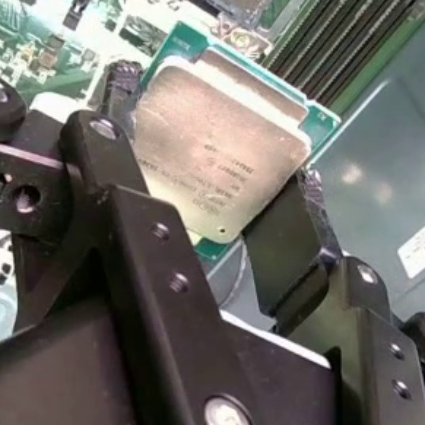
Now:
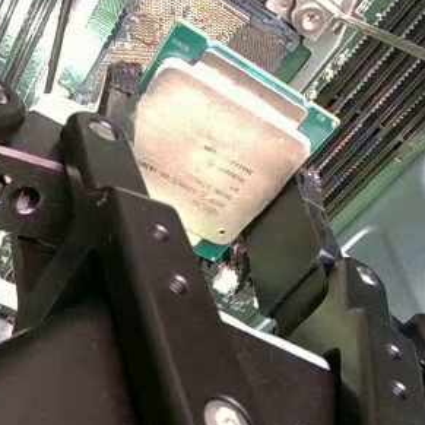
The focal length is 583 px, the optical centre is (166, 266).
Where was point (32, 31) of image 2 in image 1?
out of view
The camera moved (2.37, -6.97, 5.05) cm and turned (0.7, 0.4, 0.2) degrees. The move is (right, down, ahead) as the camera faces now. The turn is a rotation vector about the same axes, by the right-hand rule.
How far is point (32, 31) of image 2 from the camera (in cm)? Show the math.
Match in image 1: out of view, so can't triangulate
Estimated depth ≈ 17.9 cm
